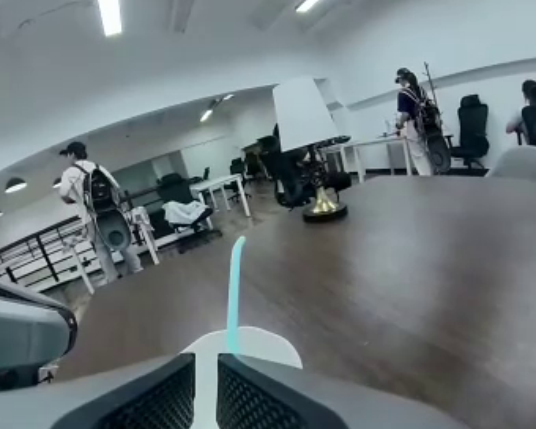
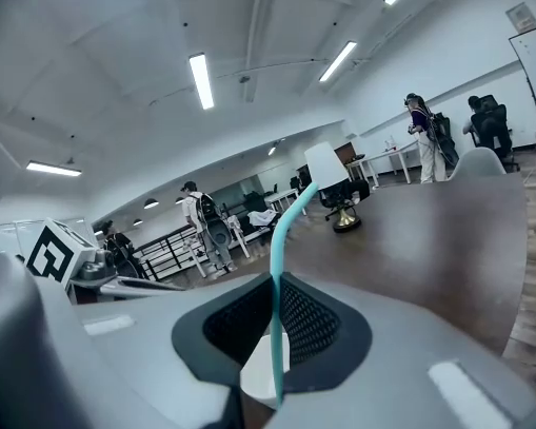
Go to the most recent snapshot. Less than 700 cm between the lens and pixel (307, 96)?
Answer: yes
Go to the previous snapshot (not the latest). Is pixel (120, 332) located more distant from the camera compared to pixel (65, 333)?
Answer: yes
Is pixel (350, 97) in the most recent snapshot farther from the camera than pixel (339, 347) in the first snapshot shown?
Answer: yes
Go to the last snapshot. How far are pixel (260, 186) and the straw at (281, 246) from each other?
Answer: 485.7 cm
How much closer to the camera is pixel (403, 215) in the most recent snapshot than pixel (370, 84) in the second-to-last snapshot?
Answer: 347.9 cm
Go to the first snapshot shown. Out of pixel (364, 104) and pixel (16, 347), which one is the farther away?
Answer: pixel (364, 104)
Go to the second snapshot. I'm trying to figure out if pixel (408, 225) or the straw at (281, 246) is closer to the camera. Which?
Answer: the straw at (281, 246)
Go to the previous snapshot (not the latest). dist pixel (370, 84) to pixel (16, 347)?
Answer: 491.7 cm
